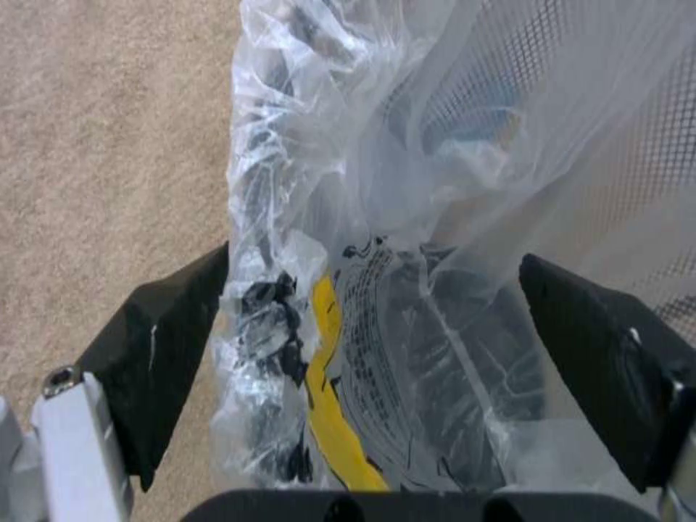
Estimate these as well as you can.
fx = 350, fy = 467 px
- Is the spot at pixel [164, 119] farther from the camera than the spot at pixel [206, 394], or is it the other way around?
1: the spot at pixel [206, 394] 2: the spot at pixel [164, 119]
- 2
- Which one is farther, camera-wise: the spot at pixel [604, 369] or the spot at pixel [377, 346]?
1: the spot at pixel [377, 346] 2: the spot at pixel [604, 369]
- 1
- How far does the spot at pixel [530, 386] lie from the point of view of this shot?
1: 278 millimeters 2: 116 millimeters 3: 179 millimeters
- 1
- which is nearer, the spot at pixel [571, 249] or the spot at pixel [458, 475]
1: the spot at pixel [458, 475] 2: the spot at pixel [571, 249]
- 2
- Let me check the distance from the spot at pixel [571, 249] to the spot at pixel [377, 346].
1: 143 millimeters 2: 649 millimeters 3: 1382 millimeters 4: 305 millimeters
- 1
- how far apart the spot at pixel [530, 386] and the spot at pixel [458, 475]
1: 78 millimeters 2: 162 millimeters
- 1
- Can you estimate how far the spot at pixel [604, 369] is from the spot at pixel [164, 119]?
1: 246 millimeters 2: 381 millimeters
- 2
